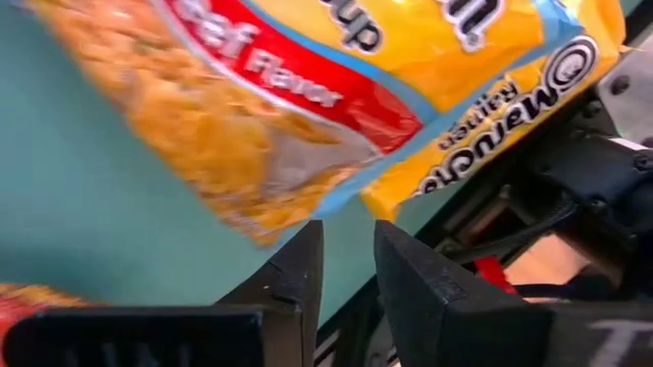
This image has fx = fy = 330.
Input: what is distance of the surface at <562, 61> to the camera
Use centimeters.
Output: 12.8 cm.
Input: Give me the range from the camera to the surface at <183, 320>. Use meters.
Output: 0.035 m.
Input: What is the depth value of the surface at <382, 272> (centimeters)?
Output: 9.8 cm.
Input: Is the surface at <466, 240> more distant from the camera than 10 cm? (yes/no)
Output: Yes.
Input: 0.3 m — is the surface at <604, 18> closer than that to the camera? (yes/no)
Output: Yes.
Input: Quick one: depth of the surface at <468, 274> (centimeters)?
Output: 7.1 cm.
